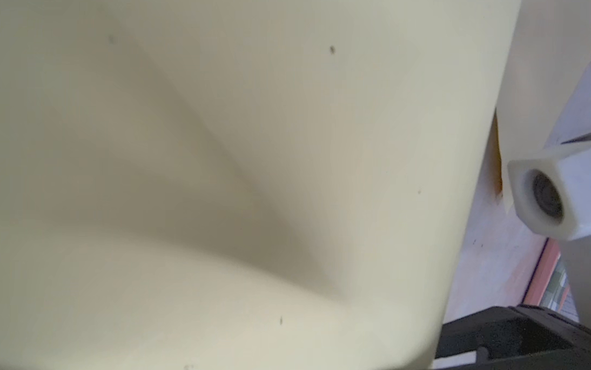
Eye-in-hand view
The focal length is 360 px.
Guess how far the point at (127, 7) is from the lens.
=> about 6.6 centimetres
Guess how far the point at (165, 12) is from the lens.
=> about 7.1 centimetres
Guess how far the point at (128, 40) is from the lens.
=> about 6.7 centimetres
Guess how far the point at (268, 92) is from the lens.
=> about 9.1 centimetres
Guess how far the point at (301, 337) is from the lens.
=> about 12.6 centimetres
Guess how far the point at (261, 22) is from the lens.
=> about 8.5 centimetres
